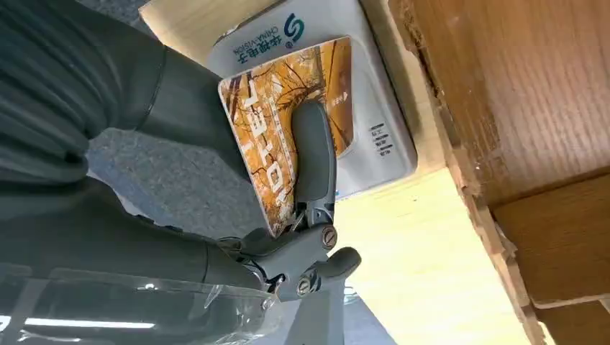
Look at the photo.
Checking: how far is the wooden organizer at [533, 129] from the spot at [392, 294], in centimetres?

27 cm

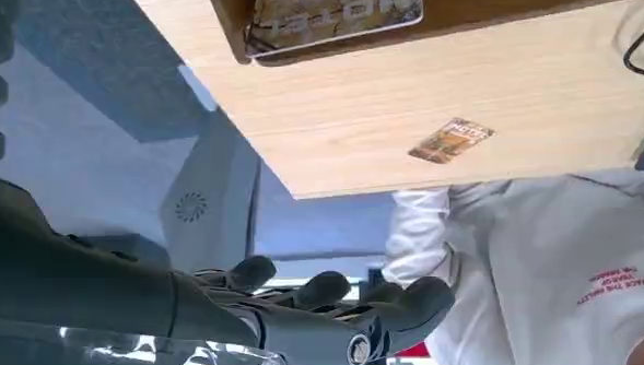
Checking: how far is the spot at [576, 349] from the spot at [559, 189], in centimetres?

28 cm

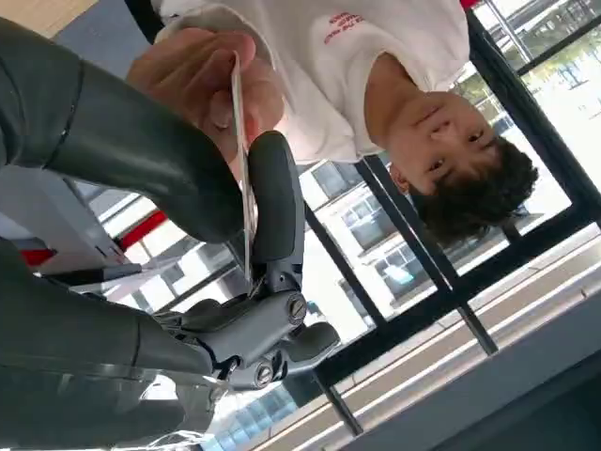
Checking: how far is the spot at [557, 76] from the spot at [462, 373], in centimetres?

244 cm

